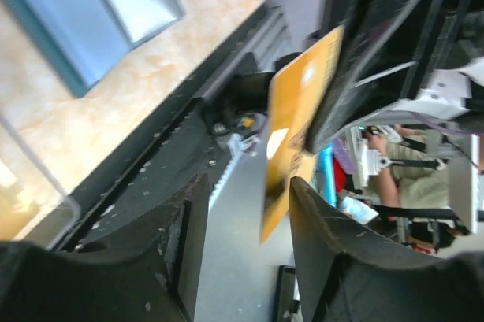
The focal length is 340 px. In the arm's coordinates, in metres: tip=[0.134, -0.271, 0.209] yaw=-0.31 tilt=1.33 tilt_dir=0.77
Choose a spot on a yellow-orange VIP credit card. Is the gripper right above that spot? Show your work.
Yellow-orange VIP credit card: pixel (299, 83)
Spot straight below the gripper: (23, 188)
Offset right in the image ≈ -0.017 m (as if seen from straight overhead; perspective puts the point's pixel right of the landing spot)
Offset up in the image ≈ 0.036 m
Image right, in the arm's axes = (cos(yaw), sin(yaw)) = (cos(-0.31), sin(-0.31)) = (0.952, -0.305)
Image up, in the arm's axes = (-sin(yaw), cos(yaw)) = (0.305, 0.952)
Move = offset right × image right + offset up × image up = -0.017 × (0.952, -0.305) + 0.036 × (0.305, 0.952) = (-0.005, 0.039) m
New position = tip + move = (0.134, -0.271) + (-0.005, 0.039) = (0.129, -0.232) m
Length of the move = √((-0.005)² + 0.039²) = 0.039 m
Lined up (within 0.02 m)? 0.039 ≥ 0.02, so no
